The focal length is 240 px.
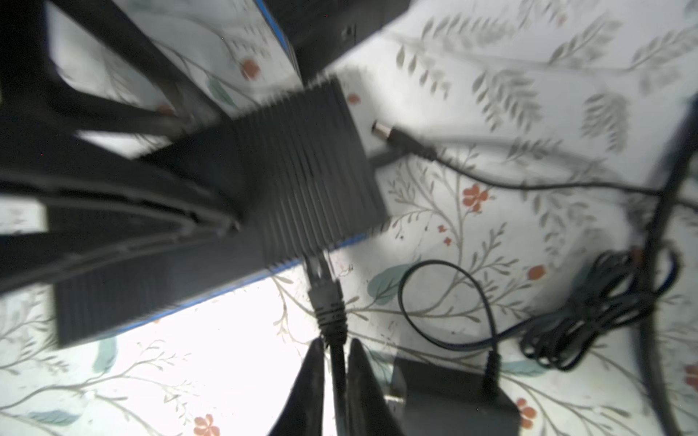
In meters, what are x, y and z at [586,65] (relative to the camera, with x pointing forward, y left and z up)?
(0.127, -0.130, 0.072)

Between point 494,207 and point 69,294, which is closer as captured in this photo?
point 69,294

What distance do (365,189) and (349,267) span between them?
0.161 ft

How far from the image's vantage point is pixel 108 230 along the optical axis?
0.255 feet

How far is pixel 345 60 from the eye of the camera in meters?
0.131

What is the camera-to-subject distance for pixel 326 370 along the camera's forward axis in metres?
0.127

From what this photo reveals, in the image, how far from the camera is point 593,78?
0.127 metres

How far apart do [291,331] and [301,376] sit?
0.195 ft

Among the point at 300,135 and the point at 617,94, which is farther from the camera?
the point at 617,94

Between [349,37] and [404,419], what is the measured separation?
0.165m

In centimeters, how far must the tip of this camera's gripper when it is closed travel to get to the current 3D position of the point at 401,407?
4.3

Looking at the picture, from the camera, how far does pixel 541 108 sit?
0.127 m

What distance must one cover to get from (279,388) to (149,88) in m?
0.168

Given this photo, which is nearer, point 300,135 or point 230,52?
point 300,135

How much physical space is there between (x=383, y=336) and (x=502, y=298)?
65 millimetres

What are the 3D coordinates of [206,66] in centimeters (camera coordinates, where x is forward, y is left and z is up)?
(13.4, 7.1, 7.5)

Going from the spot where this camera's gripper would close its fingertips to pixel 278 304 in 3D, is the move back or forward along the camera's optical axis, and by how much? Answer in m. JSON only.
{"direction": "forward", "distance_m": 0.036}

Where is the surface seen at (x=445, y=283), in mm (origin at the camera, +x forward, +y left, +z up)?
(127, -57, -35)

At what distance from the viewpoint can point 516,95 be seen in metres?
0.128

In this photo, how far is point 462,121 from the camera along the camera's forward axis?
0.129 meters

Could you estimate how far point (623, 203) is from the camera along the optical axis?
12.5 centimetres

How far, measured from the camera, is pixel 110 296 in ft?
0.319

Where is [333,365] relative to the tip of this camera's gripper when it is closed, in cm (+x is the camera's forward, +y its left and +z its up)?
(0.3, 0.0, -0.6)

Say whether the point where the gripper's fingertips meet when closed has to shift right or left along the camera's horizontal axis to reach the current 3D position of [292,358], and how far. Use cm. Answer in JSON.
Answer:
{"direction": "left", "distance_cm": 2.2}

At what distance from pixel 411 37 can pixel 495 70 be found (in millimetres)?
47
